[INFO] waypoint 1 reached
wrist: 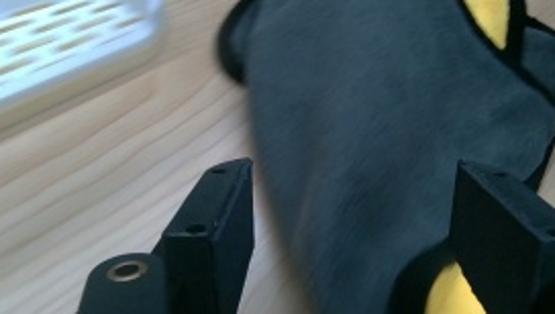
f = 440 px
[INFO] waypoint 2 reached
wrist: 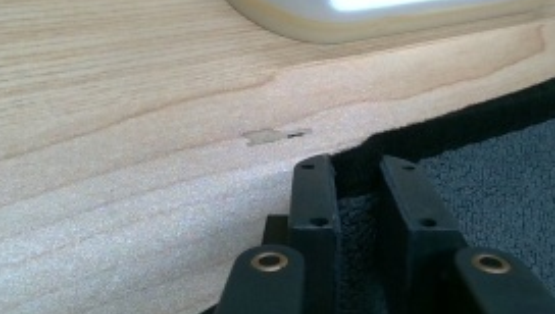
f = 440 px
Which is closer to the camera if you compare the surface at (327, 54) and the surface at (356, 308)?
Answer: The surface at (356, 308)
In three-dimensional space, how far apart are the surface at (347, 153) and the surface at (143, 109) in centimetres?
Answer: About 5.5 cm
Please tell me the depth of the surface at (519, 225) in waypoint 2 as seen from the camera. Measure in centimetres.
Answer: About 10.8 cm
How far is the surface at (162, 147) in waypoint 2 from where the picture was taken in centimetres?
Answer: About 11.3 cm
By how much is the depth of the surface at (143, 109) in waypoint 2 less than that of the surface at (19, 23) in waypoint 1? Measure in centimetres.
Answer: 10.4 cm
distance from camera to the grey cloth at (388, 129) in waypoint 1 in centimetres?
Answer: About 18.1 cm
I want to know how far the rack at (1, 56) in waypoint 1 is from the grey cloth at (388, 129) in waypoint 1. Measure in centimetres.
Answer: About 17.2 cm
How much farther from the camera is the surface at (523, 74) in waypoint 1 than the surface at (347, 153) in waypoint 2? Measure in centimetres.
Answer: 11.2 cm
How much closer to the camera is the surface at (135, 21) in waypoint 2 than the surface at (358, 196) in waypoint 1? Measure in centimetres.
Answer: 3.0 cm
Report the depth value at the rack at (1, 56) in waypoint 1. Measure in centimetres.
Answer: About 20.4 cm
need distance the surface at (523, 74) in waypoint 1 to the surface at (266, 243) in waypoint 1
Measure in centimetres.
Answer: About 16.9 cm
